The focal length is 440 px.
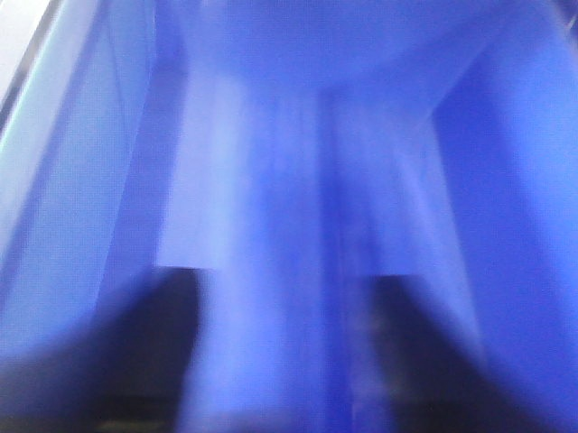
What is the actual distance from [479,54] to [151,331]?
1.386 feet

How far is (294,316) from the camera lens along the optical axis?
1.126 feet

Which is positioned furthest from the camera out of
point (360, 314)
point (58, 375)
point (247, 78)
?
point (247, 78)

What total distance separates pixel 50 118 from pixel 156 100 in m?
0.229

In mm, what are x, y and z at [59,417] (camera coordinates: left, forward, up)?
(28, 57, -28)

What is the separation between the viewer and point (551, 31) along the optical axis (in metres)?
0.336

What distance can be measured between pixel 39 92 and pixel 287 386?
0.794 ft

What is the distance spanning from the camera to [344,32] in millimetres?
403

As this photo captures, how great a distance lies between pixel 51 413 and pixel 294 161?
369mm

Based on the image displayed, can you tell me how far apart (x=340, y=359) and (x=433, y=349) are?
0.272 metres

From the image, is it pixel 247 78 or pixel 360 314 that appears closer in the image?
pixel 360 314

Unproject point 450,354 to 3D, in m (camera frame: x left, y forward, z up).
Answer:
(-0.030, 0.079, -0.028)

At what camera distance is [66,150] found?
0.715ft

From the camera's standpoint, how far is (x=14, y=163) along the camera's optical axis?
0.595 feet

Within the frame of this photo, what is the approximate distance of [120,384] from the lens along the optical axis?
0.070 metres

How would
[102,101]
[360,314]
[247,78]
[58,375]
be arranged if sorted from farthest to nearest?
1. [247,78]
2. [360,314]
3. [102,101]
4. [58,375]

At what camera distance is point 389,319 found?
0.091 m

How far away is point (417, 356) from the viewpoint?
7.8 centimetres

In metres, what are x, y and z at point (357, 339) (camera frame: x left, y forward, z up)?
(-0.059, 0.336, -0.108)

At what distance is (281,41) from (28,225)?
292mm

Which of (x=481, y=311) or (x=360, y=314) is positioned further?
(x=481, y=311)

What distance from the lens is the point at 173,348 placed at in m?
0.090

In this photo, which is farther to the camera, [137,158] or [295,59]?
[295,59]
